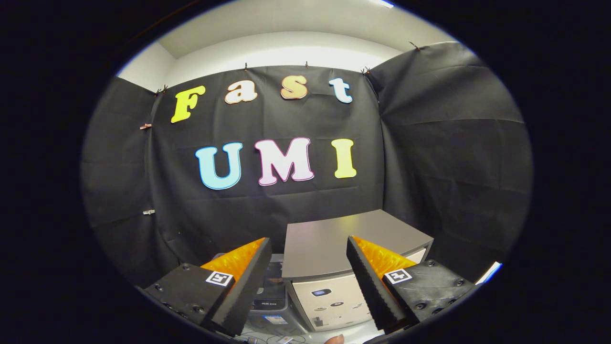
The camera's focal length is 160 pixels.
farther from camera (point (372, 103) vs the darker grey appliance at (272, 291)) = point (372, 103)
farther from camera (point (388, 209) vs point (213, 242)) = point (388, 209)
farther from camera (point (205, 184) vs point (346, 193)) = point (346, 193)
